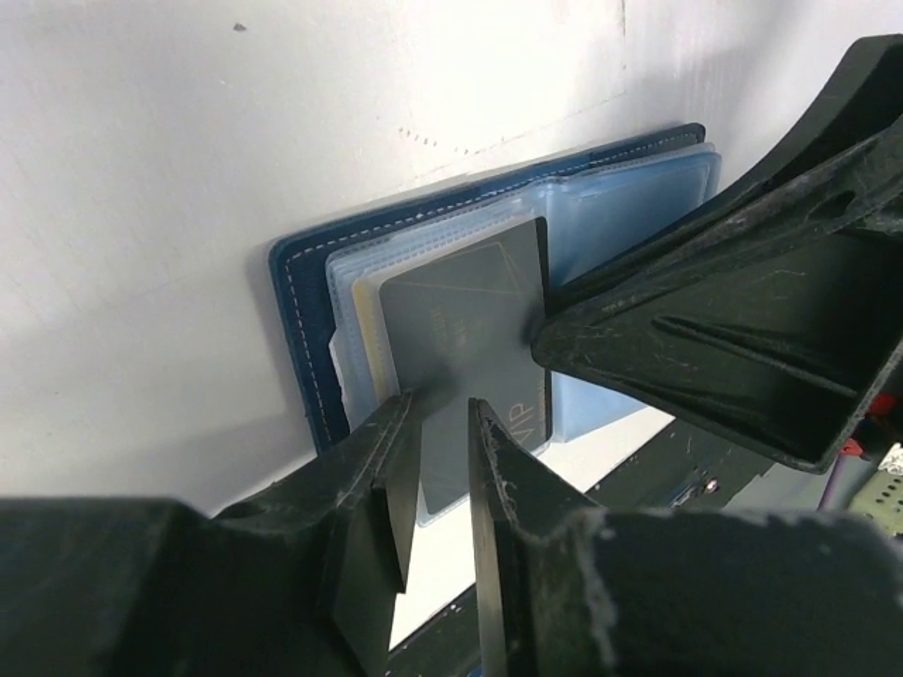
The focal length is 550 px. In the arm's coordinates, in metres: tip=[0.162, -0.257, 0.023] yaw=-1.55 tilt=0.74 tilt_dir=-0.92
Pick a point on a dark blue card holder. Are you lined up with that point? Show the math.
Dark blue card holder: pixel (299, 254)
Spot straight below the gripper: (429, 395)
Offset right in the picture ≈ -0.028 m
Offset up in the picture ≈ 0.043 m
Picture right, in the arm's axes = (cos(yaw), sin(yaw)) = (cos(-1.55), sin(-1.55)) = (0.021, -1.000)
Picture up, in the arm's axes = (-sin(yaw), cos(yaw)) = (1.000, 0.021)
Move = offset right × picture right + offset up × picture up = -0.028 × (0.021, -1.000) + 0.043 × (1.000, 0.021) = (0.042, 0.029) m
Target = tip + move = (0.162, -0.257) + (0.042, 0.029) = (0.204, -0.228) m
Distance to move = √(0.042² + 0.029²) = 0.051 m
Lined up (within 0.02 m)? 0.051 ≥ 0.02, so no
